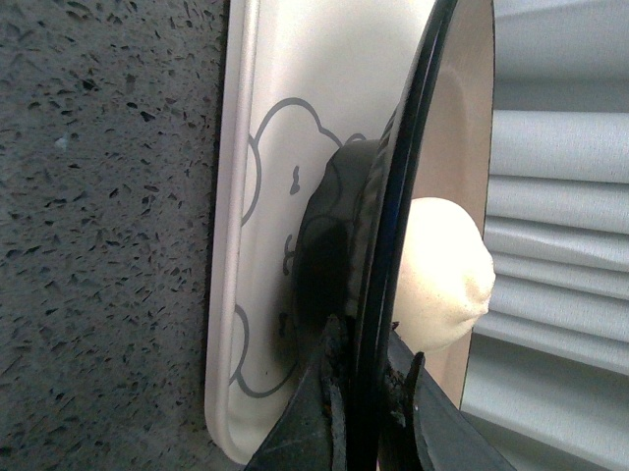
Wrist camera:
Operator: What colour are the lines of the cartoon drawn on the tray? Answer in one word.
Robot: grey
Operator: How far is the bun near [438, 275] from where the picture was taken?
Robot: 5.2 inches.
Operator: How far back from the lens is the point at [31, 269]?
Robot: 3.0 inches.
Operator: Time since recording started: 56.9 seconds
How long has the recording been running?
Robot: 56.9 seconds
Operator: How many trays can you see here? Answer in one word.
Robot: one
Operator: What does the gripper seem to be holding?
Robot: a dark, shiny object with a curved edge
